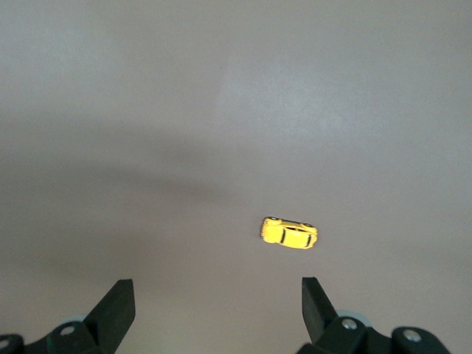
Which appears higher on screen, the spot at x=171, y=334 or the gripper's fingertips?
the gripper's fingertips
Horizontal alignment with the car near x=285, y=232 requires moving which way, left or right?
right
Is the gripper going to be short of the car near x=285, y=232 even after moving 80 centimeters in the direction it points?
nope
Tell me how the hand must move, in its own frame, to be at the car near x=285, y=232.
right: 10.3 centimeters; down: 8.4 centimeters; forward: 35.8 centimeters
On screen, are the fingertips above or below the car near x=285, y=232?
below
